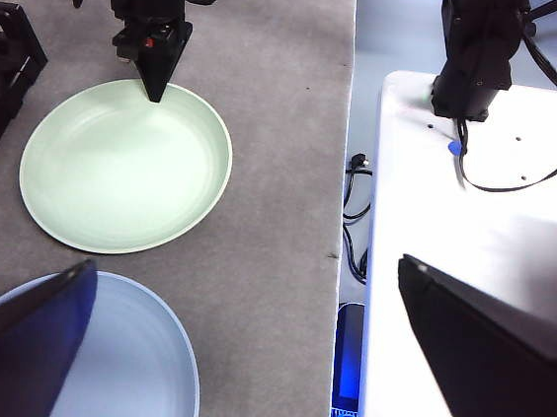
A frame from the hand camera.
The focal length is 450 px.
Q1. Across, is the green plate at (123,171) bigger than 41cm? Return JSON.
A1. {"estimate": false}

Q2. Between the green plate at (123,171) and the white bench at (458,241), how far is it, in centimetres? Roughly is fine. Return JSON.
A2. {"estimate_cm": 33}

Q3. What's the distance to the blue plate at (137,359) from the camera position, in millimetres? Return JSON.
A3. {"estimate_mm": 356}

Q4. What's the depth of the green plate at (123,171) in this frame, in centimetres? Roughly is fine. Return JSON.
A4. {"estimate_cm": 45}

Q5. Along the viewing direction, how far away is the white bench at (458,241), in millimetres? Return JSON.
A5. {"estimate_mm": 422}

